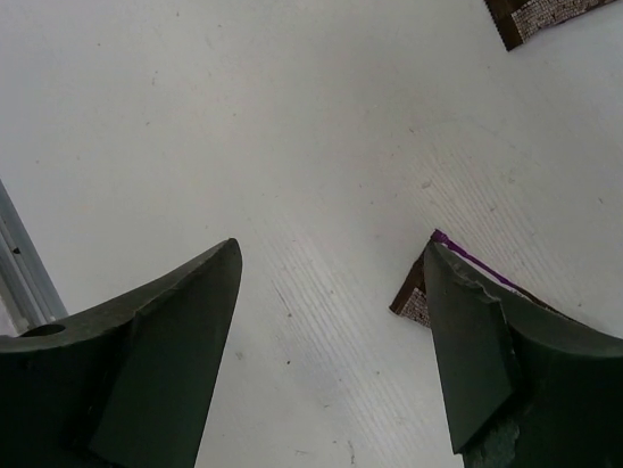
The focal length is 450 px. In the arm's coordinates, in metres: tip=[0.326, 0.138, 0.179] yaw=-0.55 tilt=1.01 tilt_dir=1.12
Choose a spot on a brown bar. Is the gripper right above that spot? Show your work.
Brown bar: at (409, 294)
Going straight down, the gripper lands at: (375, 254)
Gap right in the picture ≈ 0.023 m
Gap up in the picture ≈ -0.027 m
Picture right, in the arm's axes = (cos(yaw), sin(yaw)) = (cos(-0.55), sin(-0.55)) = (0.853, -0.523)
Picture up, in the arm's axes = (-sin(yaw), cos(yaw)) = (0.523, 0.853)
Move = gap right * picture right + gap up * picture up = 0.023 * (0.853, -0.523) + (-0.027) * (0.523, 0.853) = (0.005, -0.035) m
New position = tip + move = (0.326, 0.138) + (0.005, -0.035) = (0.331, 0.103) m
Distance to move = sqrt(0.005^2 + (-0.035)^2) = 0.035 m
Lined up (within 0.02 m)? 0.035 >= 0.02, so no
